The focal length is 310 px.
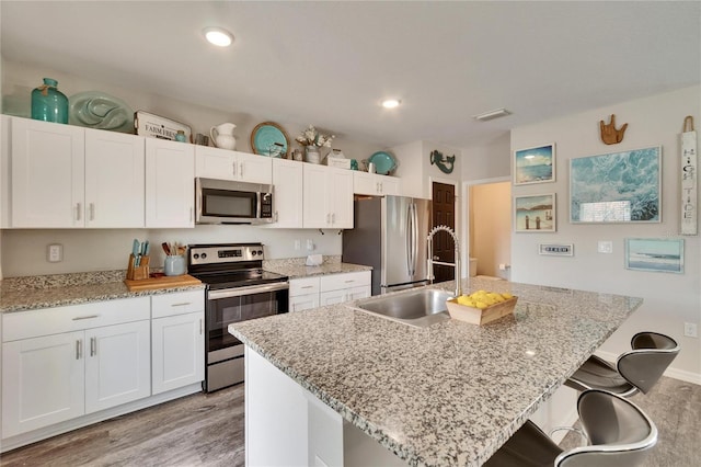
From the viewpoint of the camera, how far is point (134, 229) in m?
2.64

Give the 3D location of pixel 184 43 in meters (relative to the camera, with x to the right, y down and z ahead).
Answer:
(-1.06, -1.21, 1.98)

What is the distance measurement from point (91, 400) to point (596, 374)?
2.96 metres

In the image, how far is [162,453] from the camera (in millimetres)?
1818

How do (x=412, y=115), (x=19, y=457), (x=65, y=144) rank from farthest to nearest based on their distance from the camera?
(x=412, y=115)
(x=65, y=144)
(x=19, y=457)

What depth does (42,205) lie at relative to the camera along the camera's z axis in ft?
6.75

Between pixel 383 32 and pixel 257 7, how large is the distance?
28.8 inches

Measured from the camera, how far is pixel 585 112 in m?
3.17

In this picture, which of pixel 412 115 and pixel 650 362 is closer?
pixel 650 362

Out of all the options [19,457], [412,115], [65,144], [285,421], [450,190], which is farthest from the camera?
[450,190]

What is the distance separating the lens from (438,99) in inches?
112

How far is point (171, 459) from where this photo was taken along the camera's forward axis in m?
1.76

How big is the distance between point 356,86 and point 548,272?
9.37 ft

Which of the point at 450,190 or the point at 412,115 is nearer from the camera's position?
the point at 412,115

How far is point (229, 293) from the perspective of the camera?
2521 millimetres

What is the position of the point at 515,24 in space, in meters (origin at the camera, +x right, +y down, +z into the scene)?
(0.96, -1.21, 1.81)

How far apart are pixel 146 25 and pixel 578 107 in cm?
367

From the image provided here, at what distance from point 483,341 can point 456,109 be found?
2.56 meters

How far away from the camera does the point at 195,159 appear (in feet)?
8.75

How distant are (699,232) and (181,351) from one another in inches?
169

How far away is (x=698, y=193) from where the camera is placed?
259 cm

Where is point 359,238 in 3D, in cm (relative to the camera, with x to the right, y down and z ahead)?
(11, 6, 379)
